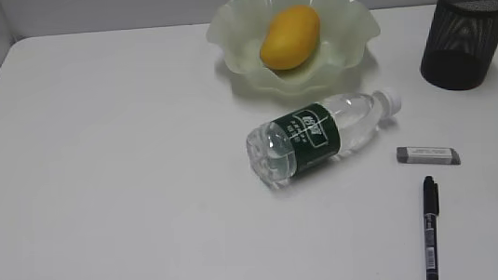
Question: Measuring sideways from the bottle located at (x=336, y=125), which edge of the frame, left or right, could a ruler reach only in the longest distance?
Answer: left

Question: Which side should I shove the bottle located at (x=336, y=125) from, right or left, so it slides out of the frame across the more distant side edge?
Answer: right

